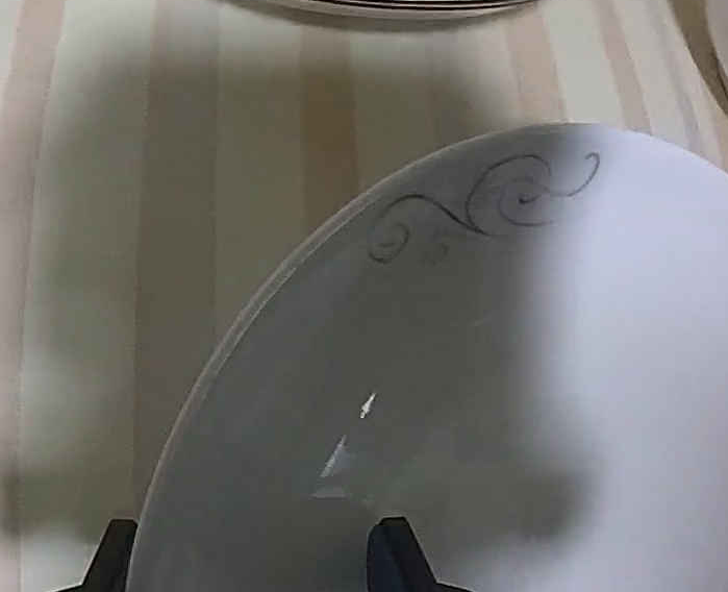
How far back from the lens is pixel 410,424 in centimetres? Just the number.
11.8
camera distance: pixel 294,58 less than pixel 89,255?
No.
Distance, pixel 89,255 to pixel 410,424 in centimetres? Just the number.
7.9
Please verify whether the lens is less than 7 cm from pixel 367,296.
No.
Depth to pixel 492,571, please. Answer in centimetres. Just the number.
12.6
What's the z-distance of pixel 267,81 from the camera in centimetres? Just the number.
15.3
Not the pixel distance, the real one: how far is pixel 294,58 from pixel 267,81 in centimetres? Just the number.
1.0
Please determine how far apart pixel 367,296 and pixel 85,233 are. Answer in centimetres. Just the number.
7.1
